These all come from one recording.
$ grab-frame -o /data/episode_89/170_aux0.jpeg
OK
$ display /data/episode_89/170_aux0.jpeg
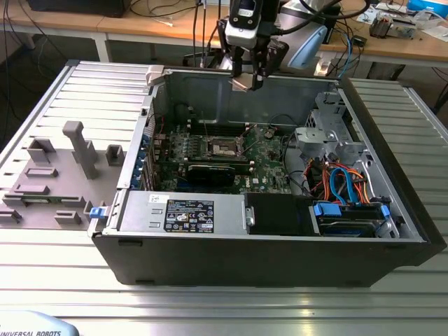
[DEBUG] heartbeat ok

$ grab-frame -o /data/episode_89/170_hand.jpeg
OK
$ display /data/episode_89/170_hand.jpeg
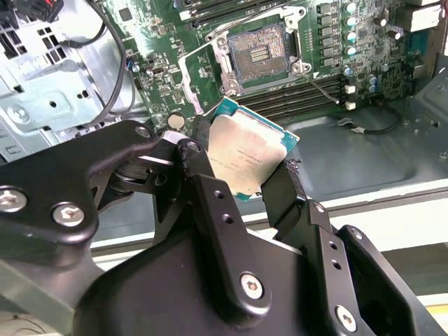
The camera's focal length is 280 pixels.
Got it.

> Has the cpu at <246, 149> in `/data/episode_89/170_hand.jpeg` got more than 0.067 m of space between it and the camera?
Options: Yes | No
Yes
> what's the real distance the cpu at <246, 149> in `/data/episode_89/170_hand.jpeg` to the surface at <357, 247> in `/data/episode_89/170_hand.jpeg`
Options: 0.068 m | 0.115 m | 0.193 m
0.068 m
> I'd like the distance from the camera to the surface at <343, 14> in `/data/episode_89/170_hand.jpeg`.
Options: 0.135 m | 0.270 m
0.270 m
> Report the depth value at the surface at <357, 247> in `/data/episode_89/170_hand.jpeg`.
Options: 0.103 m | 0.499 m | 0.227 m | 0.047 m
0.103 m
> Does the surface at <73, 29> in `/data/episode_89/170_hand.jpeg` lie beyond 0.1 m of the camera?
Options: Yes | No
Yes
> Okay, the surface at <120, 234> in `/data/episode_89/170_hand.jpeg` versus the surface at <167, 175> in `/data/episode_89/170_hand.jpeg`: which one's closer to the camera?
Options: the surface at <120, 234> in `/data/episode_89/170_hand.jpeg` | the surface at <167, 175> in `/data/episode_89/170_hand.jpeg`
the surface at <167, 175> in `/data/episode_89/170_hand.jpeg`
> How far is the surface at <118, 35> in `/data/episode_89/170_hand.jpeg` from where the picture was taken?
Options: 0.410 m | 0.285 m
0.285 m
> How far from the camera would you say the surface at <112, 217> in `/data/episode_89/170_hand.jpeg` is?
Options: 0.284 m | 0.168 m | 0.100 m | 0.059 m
0.284 m
